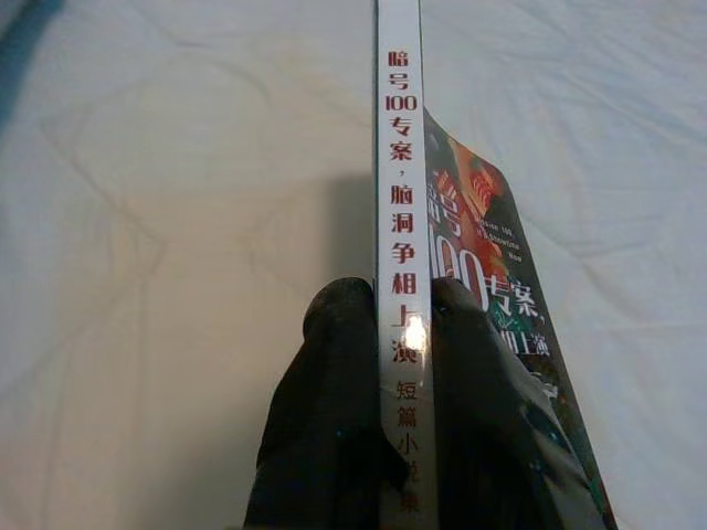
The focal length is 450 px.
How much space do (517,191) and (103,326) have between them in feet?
0.667

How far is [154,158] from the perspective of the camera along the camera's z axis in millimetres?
213

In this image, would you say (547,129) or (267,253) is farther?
(547,129)

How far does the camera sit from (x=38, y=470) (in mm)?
151

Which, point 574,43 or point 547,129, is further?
point 574,43

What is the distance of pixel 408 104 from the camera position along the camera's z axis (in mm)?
100

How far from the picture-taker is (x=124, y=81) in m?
0.235

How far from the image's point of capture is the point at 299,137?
9.13 inches

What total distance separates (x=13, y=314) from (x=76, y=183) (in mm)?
63

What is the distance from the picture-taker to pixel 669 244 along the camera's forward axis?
23.4 cm

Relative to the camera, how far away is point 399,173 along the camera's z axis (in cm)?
9.2

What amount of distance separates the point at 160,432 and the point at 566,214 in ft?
0.696

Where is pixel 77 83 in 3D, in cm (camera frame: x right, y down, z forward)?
(-14.4, -9.4, 22.9)

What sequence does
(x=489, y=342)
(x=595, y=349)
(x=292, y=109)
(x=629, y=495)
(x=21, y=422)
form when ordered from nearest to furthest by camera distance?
(x=489, y=342) < (x=21, y=422) < (x=629, y=495) < (x=595, y=349) < (x=292, y=109)

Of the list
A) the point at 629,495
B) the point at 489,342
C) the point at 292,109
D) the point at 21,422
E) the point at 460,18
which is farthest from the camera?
the point at 460,18

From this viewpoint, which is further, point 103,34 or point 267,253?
point 103,34

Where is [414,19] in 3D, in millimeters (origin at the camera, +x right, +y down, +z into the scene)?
(14, -59, 107)

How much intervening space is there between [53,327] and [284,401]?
15.0 cm

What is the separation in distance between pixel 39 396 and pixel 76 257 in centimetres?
5.6

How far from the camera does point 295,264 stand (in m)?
0.195

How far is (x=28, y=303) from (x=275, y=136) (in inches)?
5.14

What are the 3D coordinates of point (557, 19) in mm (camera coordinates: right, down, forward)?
(139, -174, 314)

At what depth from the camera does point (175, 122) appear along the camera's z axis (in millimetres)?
226
